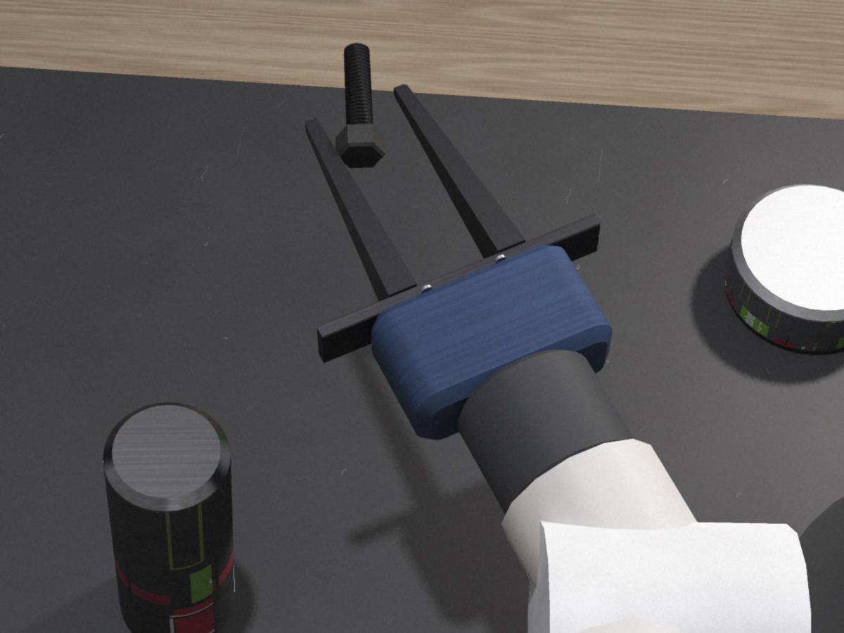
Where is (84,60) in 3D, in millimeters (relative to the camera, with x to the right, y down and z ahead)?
(-300, -228, 2092)

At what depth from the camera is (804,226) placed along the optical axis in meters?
1.186

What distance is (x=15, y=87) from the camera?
1.255 metres

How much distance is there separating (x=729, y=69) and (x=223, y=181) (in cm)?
98.7

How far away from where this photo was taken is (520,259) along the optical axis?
97.0cm

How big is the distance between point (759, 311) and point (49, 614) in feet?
1.241

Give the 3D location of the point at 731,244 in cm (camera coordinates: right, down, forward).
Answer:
(15.6, -3.6, 118.4)

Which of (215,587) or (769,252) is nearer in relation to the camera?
(215,587)

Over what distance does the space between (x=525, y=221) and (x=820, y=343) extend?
165mm

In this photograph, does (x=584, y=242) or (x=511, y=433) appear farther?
(x=584, y=242)

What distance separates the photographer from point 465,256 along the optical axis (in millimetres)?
1208

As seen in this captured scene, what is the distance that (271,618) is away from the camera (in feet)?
3.564

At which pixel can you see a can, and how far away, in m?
(171,519), 0.973 m

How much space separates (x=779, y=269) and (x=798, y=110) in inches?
37.78

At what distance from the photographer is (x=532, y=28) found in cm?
214.0

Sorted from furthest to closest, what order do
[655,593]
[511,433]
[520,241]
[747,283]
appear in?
[747,283], [520,241], [511,433], [655,593]

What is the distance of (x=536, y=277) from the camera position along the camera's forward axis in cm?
96.6

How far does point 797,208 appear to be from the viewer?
3.911ft
